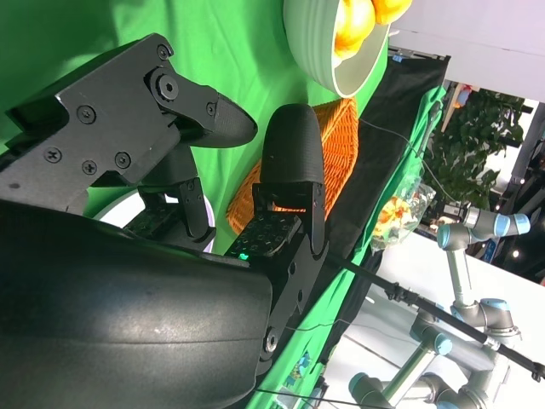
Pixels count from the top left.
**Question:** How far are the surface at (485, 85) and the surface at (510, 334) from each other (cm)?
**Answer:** 173.5

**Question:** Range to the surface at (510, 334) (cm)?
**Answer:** 138.2

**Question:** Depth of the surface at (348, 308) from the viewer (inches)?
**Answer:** 46.2

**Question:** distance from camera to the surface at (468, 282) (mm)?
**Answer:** 1451

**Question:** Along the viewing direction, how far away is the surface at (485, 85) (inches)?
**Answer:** 90.9

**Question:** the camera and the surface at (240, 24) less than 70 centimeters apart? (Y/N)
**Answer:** Y

